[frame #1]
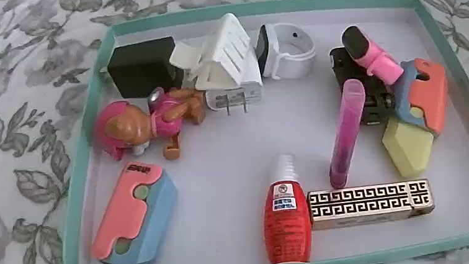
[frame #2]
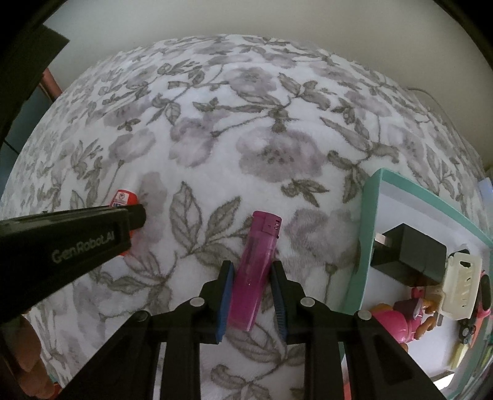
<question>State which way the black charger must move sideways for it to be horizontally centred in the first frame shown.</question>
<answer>right</answer>
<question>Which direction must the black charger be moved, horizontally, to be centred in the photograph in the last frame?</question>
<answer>left</answer>
